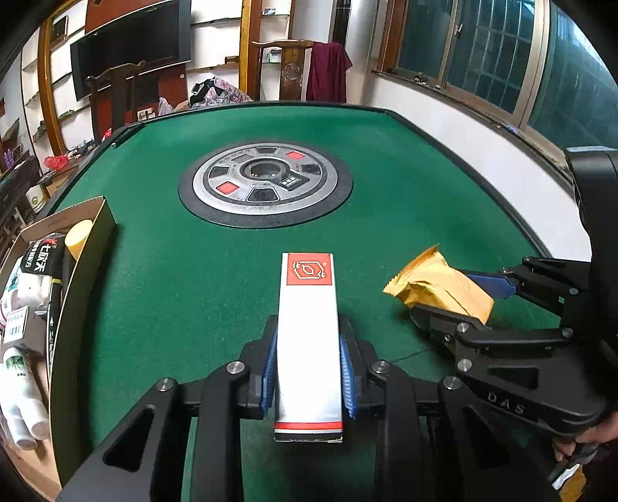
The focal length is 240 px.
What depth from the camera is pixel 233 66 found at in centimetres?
148.6

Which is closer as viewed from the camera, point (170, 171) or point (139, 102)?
point (170, 171)

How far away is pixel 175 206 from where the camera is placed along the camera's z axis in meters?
0.236

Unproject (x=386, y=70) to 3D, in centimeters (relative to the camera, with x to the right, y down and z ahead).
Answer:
(65.6, -158.5, 142.3)

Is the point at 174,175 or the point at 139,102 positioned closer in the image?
the point at 174,175

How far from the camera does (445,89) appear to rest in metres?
1.044

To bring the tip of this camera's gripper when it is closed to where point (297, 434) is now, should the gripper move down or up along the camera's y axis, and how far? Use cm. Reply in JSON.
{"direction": "down", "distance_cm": 3.2}

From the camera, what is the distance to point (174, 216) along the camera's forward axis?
0.224m

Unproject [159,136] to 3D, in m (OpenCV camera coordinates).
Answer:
(-0.325, -0.271, 0.392)

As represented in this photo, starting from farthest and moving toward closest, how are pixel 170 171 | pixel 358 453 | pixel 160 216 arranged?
pixel 170 171
pixel 160 216
pixel 358 453

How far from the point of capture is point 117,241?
0.642 feet

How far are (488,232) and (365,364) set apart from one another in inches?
11.88

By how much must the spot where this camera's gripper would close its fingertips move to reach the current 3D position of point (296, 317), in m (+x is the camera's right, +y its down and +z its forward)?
(-0.005, -0.009, -0.026)

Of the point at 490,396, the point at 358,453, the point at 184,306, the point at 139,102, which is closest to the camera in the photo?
the point at 490,396

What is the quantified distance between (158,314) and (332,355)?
5.42 inches

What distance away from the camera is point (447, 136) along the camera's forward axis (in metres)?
1.087

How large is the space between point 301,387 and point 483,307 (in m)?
0.122

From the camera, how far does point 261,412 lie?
0.214 ft

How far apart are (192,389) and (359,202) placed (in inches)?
9.64

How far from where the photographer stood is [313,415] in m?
0.078

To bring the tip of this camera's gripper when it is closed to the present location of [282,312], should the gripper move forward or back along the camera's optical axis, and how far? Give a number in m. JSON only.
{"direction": "back", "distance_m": 0.025}

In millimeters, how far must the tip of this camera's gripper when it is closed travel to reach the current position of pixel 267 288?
59

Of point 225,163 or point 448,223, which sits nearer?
point 448,223

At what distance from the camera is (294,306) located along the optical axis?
10.8cm

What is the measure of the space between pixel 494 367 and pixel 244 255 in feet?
0.628

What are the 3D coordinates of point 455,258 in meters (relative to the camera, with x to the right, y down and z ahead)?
(0.157, -0.002, 0.219)

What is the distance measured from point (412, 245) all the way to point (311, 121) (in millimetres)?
383
